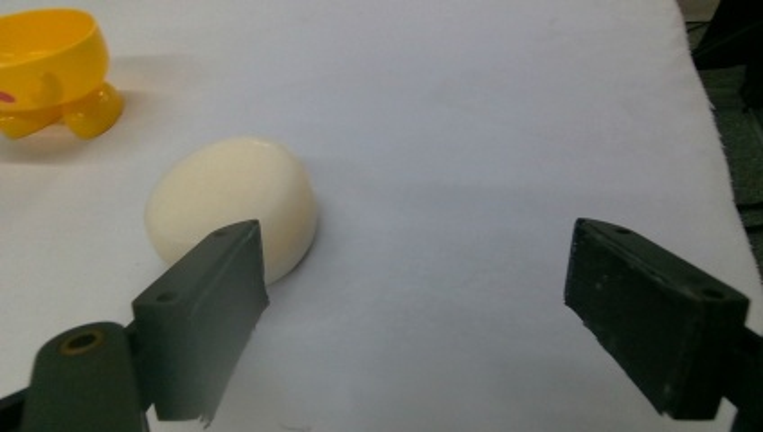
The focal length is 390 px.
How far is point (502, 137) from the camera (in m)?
0.200
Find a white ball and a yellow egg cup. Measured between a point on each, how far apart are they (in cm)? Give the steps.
White ball: at (240, 182), depth ≈ 15.6 cm
Yellow egg cup: at (51, 40), depth ≈ 26.4 cm
Gap in the image plane ≈ 19.9 cm
Depth gap = 26.4 - 15.6 = 10.8 cm
Straight-line distance = √(gap in the image plane² + depth gap²) = √(19.9² + 10.8²) = 22.6 cm
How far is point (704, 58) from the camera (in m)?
1.040
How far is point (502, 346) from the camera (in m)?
0.139
